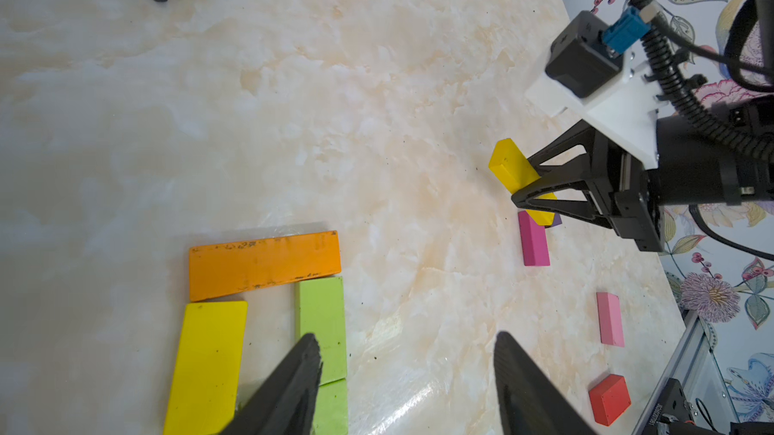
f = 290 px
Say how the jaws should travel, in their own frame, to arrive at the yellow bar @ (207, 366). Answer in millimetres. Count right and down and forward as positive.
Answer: [-107, 61, 34]
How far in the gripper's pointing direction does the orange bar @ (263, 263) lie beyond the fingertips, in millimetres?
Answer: 78
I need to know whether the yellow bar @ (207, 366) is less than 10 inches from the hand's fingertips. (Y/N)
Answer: Y
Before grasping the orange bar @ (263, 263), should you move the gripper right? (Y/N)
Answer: N
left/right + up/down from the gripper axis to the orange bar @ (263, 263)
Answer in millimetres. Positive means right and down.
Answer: [-90, 33]
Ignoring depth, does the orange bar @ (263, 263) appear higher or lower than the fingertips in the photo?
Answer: higher
